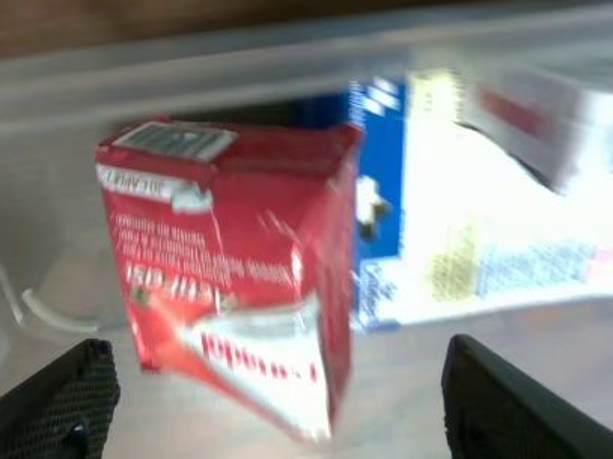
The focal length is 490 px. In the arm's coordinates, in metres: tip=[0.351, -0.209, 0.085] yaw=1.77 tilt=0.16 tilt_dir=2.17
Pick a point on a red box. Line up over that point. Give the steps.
Red box: at (228, 196)
Going straight down, the gripper lands at: (245, 272)
Gap right in the image ≈ -0.004 m
Gap up in the image ≈ 0.020 m
Image right, in the arm's axes = (cos(yaw), sin(yaw)) = (cos(1.77), sin(1.77)) = (-0.198, 0.980)
Image up, in the arm's axes = (-sin(yaw), cos(yaw)) = (-0.980, -0.198)
Move = gap right × image right + gap up × image up = -0.004 × (-0.198, 0.980) + 0.020 × (-0.980, -0.198) = (-0.019, -0.008) m
New position = tip + move = (0.351, -0.209) + (-0.019, -0.008) = (0.332, -0.217) m
Distance to move = √((-0.019)² + (-0.008)²) = 0.021 m
Lined up already (within 0.02 m)? 0.021 ≥ 0.02, so no
